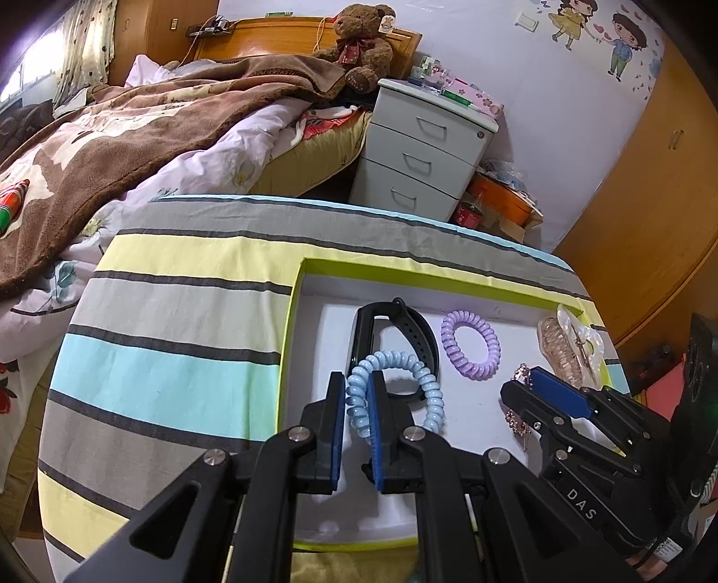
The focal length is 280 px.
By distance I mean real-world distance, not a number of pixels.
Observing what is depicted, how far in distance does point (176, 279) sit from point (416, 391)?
0.576ft

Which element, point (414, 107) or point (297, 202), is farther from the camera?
point (414, 107)

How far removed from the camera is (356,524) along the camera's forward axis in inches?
4.18

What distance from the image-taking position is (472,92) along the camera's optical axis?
30.38 inches

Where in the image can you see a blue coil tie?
(426, 385)

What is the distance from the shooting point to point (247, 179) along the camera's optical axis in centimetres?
44.7

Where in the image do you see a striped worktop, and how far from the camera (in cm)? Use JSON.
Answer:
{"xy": [179, 367], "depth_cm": 13.3}

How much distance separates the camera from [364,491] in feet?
0.388

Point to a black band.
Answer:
[417,340]

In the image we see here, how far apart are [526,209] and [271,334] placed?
3.932ft

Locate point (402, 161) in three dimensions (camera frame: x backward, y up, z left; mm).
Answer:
(-840, 503, -163)

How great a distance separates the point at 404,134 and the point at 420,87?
231 millimetres

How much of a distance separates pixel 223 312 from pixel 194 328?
2.2 centimetres

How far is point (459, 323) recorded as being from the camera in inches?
7.86

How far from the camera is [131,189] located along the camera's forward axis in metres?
0.291

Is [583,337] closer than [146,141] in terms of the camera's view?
Yes

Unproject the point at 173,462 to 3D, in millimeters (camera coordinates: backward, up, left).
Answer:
(-103, -79, 93)

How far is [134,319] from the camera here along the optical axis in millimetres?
140

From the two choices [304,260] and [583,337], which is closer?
[304,260]

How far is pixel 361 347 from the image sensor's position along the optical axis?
0.149 meters
